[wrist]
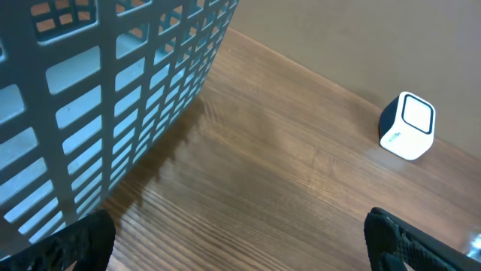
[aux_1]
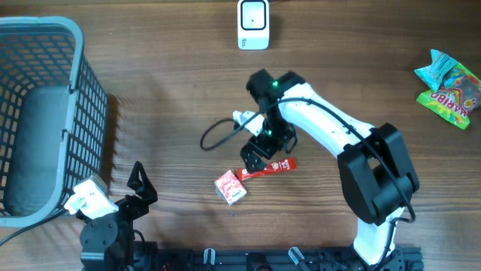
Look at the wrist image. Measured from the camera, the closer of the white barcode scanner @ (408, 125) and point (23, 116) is point (23, 116).
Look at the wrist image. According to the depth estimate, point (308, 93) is 0.568 m from the camera.
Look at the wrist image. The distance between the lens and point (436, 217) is 0.439 m.
